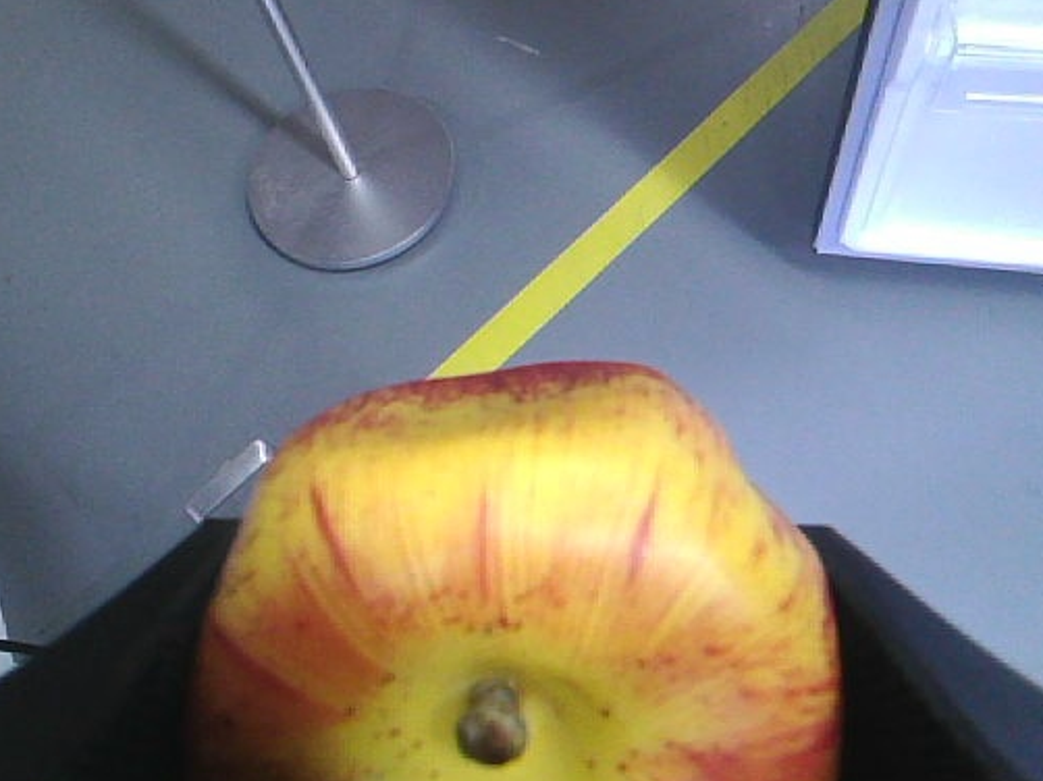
Question: Suppose the image were accidentally flipped horizontally. Would the round metal disc then show up to the right or left of the apple?
[A] left
[B] right
Answer: [B]

Question: With only the camera's flash lighting them and equally reflective surfaces, which should I tell someone will look brighter, the apple or the round metal disc?
[A] the round metal disc
[B] the apple
Answer: [B]

Question: Suppose someone at the camera is told the apple is leftward of the round metal disc. Were they told the truth?
[A] no
[B] yes
Answer: [A]

Question: Turn the image a quarter turn counterclockwise. Which of the round metal disc or the apple would then be further left?
[A] the round metal disc
[B] the apple
Answer: [A]

Question: If the photo were flipped upside down, which of the apple or the round metal disc would end up nearer the bottom edge?
[A] the round metal disc
[B] the apple
Answer: [A]

Question: In a depth map where nearer surfaces are rendered brighter, which of the apple or the round metal disc would appear darker?
[A] the round metal disc
[B] the apple
Answer: [A]

